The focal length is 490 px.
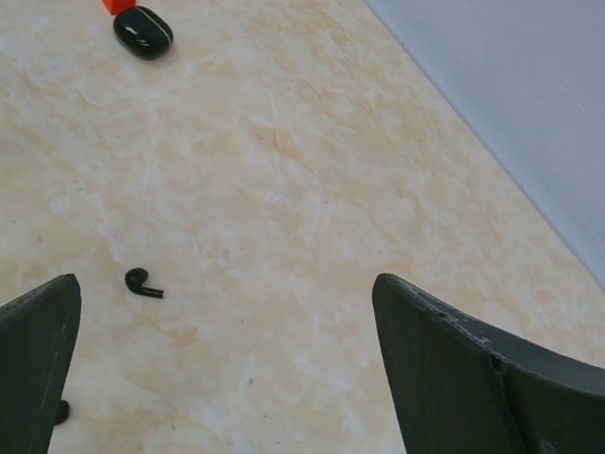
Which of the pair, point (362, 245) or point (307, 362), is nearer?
point (307, 362)

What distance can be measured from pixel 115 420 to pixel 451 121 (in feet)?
1.584

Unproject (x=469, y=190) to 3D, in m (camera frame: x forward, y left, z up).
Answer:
(0.551, -0.177, 0.039)

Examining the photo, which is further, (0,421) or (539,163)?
(539,163)

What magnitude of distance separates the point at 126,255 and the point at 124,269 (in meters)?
0.012

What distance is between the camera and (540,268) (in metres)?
0.544

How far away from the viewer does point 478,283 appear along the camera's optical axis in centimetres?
49.4

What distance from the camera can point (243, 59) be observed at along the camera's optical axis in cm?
49.6

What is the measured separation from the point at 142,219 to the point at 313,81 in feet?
0.834

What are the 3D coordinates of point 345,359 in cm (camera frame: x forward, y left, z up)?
(39.3, -3.2, -10.5)

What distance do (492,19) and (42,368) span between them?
23.37 inches

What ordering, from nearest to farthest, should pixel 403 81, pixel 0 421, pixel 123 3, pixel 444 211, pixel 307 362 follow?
pixel 0 421, pixel 307 362, pixel 123 3, pixel 444 211, pixel 403 81

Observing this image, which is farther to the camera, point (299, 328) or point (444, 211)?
point (444, 211)

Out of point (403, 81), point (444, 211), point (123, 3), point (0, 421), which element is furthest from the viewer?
point (403, 81)

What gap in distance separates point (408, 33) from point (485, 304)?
35.6 cm

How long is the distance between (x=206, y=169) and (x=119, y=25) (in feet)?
0.518

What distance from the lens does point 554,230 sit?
0.590 metres

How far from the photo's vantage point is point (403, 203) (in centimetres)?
49.9

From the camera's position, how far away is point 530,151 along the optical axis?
59.5 centimetres

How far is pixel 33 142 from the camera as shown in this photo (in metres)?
0.355

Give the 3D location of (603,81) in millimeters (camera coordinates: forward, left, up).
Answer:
(520, -297, 145)

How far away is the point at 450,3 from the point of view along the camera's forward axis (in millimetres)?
591

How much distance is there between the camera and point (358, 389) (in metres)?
0.387
